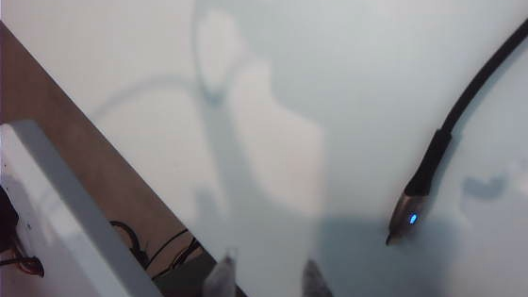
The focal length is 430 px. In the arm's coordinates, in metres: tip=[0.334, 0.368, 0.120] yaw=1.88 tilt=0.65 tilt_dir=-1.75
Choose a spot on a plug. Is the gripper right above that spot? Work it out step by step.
Plug: at (415, 201)
Where the gripper would land: (406, 149)
Offset right in the picture ≈ 0.007 m
Offset up in the picture ≈ -0.015 m
Picture right, in the arm's axes = (cos(yaw), sin(yaw)) = (cos(1.88), sin(1.88)) = (-0.304, 0.953)
Picture up, in the arm's axes = (-sin(yaw), cos(yaw)) = (-0.953, -0.304)
Move = offset right × picture right + offset up × picture up = 0.007 × (-0.304, 0.953) + (-0.015) × (-0.953, -0.304) = (0.012, 0.011) m
Goal = tip + move = (0.334, 0.368) + (0.012, 0.011) = (0.346, 0.379) m
Length of the move = √(0.012² + 0.011²) = 0.016 m
Lined up (within 0.02 m)? 0.016 < 0.02, so yes
